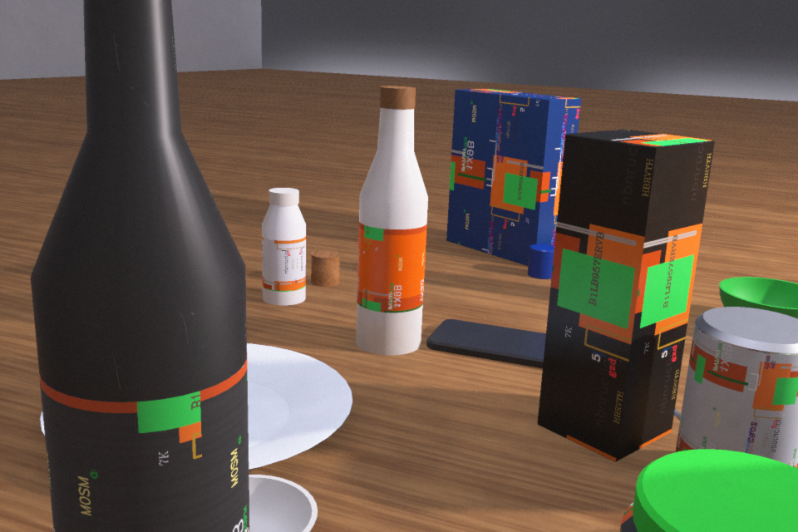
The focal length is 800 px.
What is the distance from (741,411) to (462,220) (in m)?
0.635

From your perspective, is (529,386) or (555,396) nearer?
(555,396)

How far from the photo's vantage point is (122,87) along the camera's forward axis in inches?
10.40

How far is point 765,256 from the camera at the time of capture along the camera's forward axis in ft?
3.611

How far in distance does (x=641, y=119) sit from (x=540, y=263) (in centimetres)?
230.3

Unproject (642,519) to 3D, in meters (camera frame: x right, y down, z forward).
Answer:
(0.087, 0.091, 0.286)

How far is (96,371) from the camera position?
268mm

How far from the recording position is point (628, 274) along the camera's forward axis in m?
0.511

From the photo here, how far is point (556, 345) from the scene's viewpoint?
1.855 feet

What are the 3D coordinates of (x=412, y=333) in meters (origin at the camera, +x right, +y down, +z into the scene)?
(0.012, 0.061, 0.712)

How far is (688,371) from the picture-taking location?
0.512 meters

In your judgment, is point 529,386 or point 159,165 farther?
point 529,386

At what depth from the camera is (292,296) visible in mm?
826

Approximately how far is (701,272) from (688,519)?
2.600ft

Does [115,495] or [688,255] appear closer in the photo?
[115,495]

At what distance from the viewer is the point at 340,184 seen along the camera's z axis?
1498 mm

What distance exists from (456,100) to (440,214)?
0.262 metres
